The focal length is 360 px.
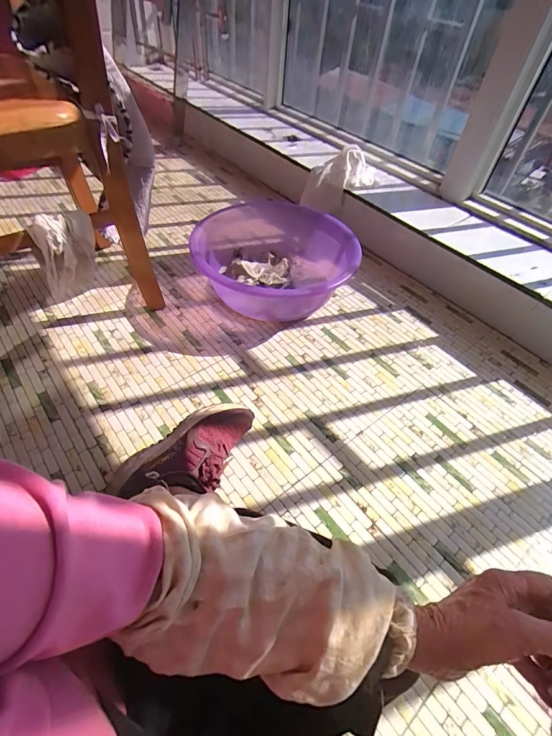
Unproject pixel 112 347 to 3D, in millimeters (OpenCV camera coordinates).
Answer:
(-355, -44, 786)

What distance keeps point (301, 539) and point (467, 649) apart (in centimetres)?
12.9

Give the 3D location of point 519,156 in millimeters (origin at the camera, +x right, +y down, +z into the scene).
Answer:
(660, -574, 980)

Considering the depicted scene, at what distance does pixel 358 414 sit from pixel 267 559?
1.587 feet

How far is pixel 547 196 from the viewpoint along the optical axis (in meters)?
1.001

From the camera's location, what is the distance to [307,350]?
2.673 feet

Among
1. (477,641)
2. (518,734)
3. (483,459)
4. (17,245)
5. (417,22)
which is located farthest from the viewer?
(417,22)

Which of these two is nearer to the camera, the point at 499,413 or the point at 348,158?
the point at 499,413

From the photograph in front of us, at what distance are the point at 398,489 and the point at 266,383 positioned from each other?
0.316 metres

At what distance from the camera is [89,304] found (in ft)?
2.882

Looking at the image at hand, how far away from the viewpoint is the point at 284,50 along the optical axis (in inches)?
51.38

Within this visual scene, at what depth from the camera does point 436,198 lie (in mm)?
1069

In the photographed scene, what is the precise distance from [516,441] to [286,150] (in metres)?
1.139

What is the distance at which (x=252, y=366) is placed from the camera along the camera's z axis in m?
0.774

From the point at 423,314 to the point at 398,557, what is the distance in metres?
0.598

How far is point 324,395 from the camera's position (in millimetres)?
734

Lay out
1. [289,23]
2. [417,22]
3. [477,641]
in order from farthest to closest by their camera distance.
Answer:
[289,23]
[417,22]
[477,641]

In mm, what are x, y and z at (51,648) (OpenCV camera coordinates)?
(-106, 133, 171)

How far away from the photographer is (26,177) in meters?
1.284

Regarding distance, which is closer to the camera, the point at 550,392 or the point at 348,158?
the point at 550,392

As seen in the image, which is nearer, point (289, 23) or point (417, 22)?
point (417, 22)

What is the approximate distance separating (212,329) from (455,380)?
55.3 centimetres

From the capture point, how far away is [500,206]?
101.8 centimetres
